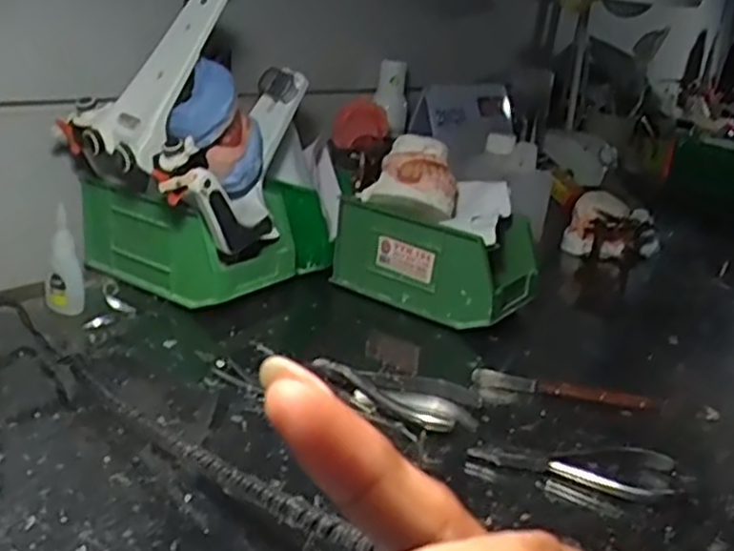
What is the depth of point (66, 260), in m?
0.55
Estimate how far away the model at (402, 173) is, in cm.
65.1
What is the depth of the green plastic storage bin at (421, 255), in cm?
67.5
